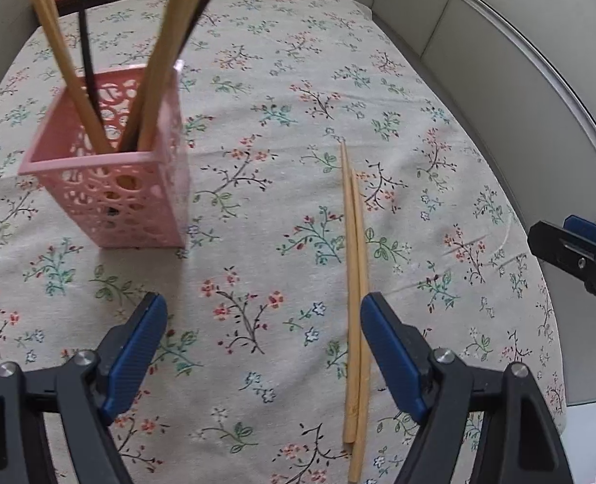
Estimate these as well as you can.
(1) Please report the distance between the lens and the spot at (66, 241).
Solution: Roughly 17.1 centimeters from the viewpoint.
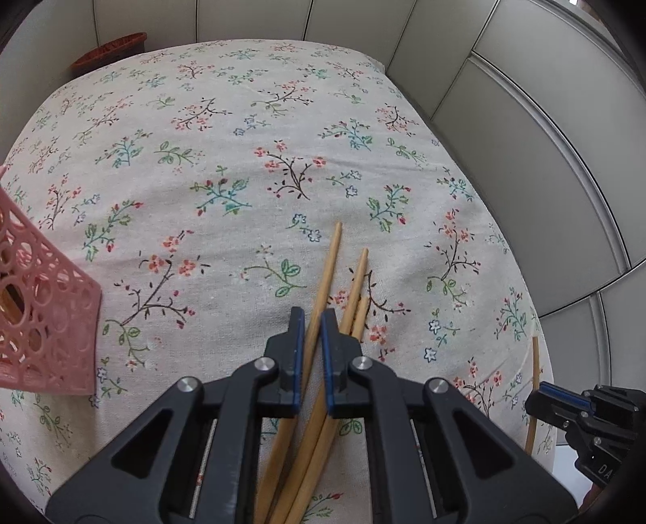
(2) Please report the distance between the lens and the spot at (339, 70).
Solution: Roughly 26.0 centimeters from the viewpoint.
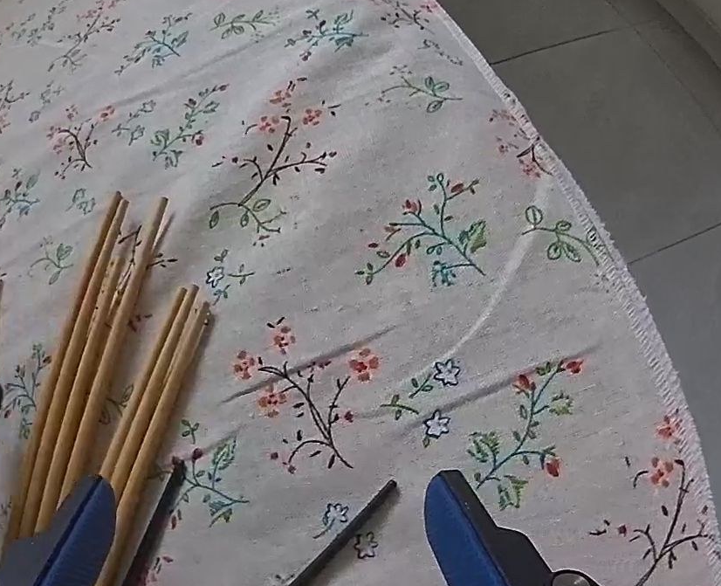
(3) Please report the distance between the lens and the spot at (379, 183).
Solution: Roughly 21.4 centimeters from the viewpoint.
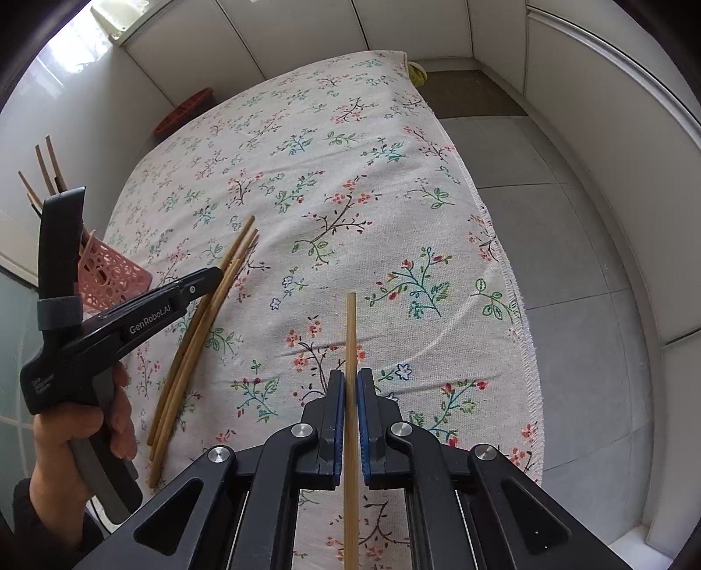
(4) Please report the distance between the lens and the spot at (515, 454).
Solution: Roughly 11.1 centimeters from the viewpoint.
